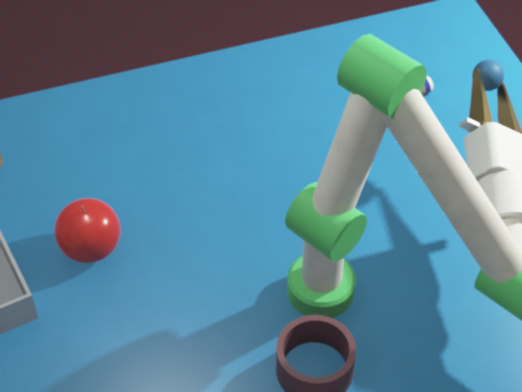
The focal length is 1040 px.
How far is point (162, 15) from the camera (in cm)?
256.7
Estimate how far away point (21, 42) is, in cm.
250.3
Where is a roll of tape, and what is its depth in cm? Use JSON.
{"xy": [316, 334], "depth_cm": 123.3}
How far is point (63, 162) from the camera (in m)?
1.436
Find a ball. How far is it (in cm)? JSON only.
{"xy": [490, 73], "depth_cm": 129.8}
